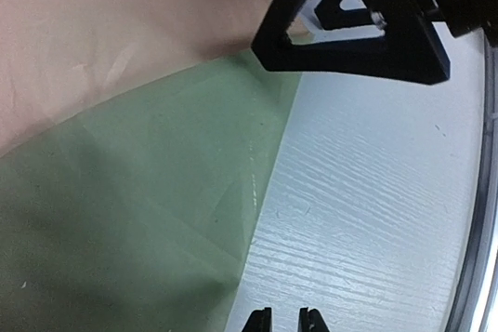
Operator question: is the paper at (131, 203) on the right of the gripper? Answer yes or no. no
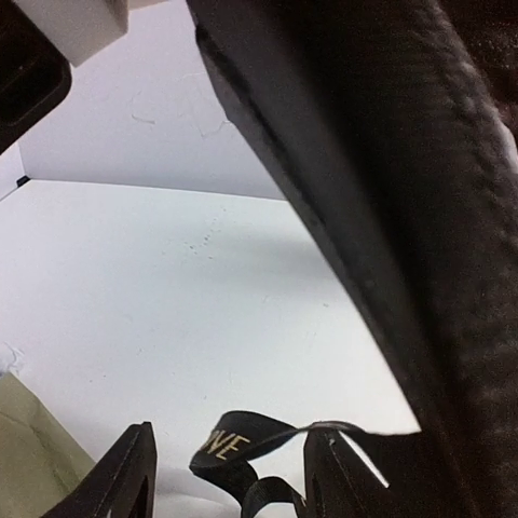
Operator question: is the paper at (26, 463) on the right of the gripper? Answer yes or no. no
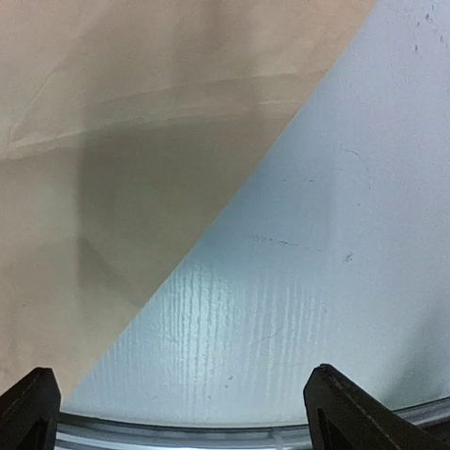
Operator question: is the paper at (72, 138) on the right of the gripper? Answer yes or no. no
